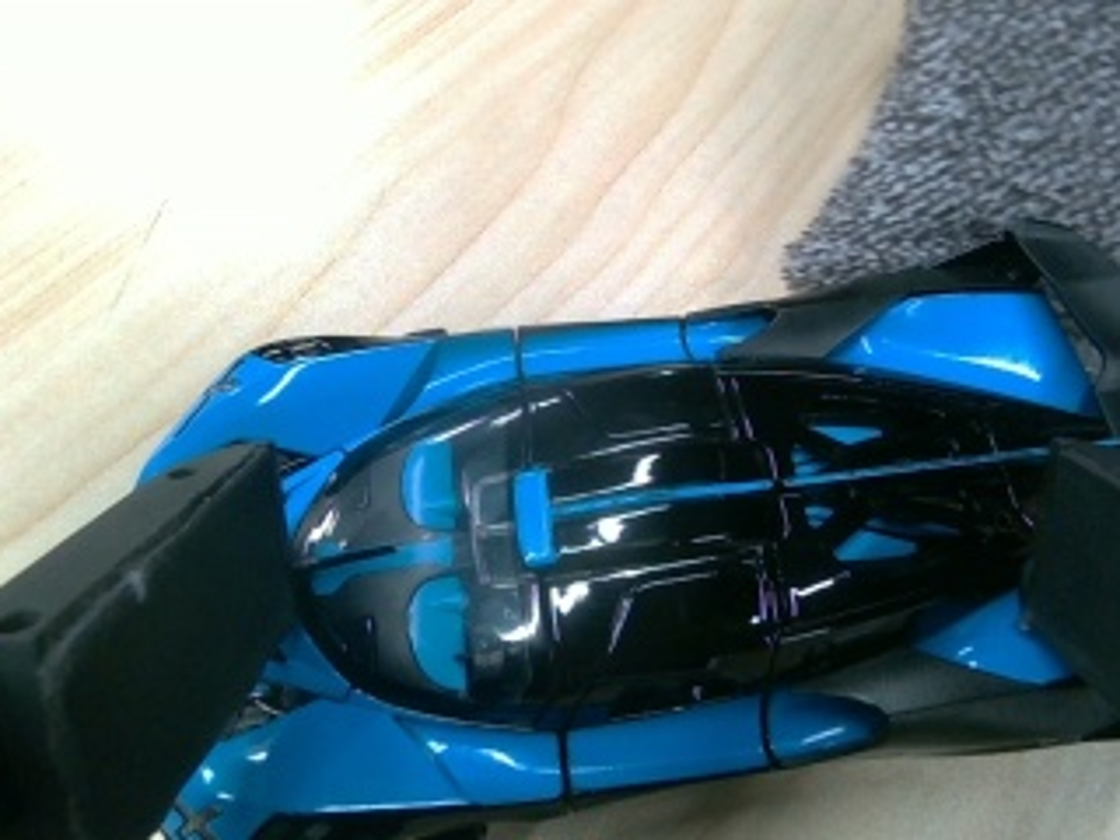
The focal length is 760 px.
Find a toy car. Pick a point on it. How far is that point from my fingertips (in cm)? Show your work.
Where the fingertips would meet: at (646, 470), depth ≈ 11.4 cm
Toy car: at (659, 530), depth ≈ 8.8 cm
Ahead = object depth - fingertip depth = 8.8 - 11.4 = -2.6 cm
Right of the fingertips ≈ -0.1 cm
Down from the fingertips ≈ 0.5 cm
Distance = √(ahead² + right² + down²) = √((-2.6)² + (-0.1)² + 0.5²) = 2.6 cm
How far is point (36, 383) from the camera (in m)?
0.132
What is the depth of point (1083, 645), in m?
0.076
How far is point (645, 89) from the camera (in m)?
0.163
